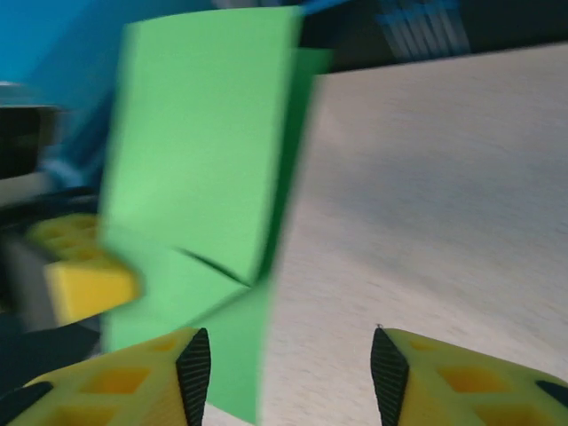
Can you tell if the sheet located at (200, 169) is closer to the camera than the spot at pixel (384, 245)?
yes
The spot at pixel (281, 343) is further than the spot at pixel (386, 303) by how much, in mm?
It's 62 millimetres farther away.
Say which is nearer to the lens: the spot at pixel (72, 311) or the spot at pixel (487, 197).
That's the spot at pixel (72, 311).
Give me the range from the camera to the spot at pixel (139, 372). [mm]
Roughly 70 millimetres.
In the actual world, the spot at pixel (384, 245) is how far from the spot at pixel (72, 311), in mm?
roughly 355 millimetres
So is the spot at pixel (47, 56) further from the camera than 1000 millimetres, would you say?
no
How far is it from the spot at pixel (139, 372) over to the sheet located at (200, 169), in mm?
Estimated: 99 millimetres.
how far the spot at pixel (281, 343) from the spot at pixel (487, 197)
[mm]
Estimated: 306 millimetres.
